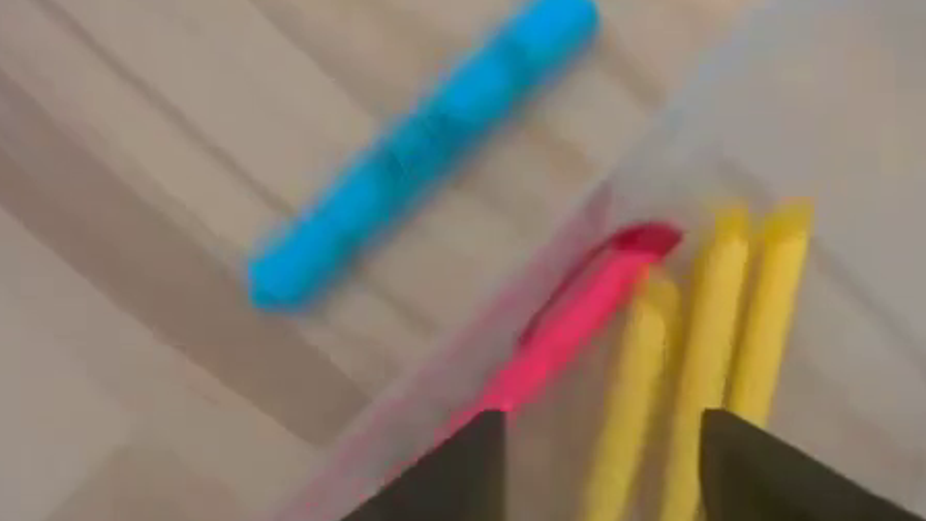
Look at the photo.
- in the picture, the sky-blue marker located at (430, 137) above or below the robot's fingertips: above
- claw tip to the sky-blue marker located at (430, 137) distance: 0.112 m
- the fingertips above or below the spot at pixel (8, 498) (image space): above
